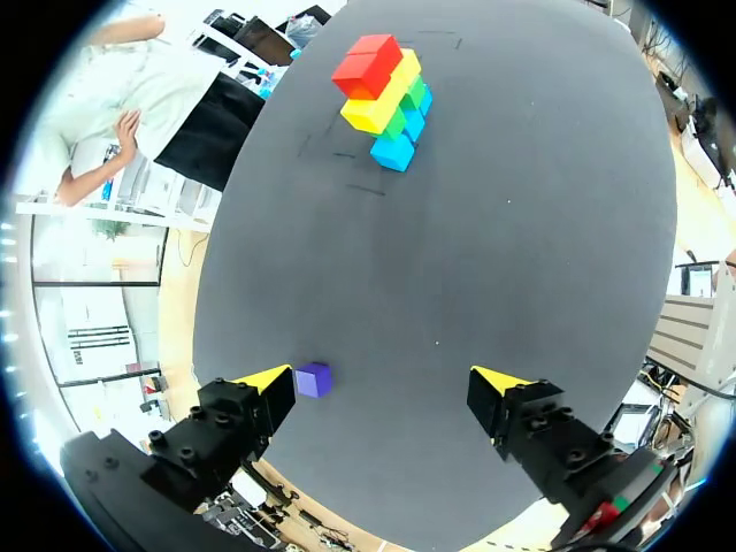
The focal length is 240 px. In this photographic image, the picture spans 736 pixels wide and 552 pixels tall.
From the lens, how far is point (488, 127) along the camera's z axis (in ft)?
0.653

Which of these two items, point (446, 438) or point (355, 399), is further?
point (355, 399)

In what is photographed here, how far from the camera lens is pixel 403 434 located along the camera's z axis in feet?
0.764

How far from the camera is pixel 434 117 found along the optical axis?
8.74 inches

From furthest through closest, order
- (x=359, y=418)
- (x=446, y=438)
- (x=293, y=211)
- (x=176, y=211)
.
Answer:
1. (x=176, y=211)
2. (x=293, y=211)
3. (x=359, y=418)
4. (x=446, y=438)

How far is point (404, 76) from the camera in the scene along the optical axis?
15.7 centimetres

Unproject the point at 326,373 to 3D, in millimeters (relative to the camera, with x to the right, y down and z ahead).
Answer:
(-61, 106, 259)

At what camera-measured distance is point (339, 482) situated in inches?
10.49

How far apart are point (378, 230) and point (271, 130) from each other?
0.939 feet

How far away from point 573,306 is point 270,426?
9.59 inches

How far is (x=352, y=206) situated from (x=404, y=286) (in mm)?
107

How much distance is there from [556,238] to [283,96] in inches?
18.83

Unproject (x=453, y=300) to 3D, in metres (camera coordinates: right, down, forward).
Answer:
(0.068, 0.018, 0.217)

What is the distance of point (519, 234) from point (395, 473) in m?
0.309

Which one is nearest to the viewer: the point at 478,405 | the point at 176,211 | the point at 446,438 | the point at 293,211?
the point at 478,405

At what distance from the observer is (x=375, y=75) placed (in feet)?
0.434

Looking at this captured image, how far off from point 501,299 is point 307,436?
31.0cm

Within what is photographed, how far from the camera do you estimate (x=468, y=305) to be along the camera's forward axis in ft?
0.693

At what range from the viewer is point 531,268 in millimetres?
188

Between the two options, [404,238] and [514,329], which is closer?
[514,329]

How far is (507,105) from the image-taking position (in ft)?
0.617

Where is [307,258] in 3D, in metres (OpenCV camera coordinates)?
(-0.087, -0.027, 0.282)
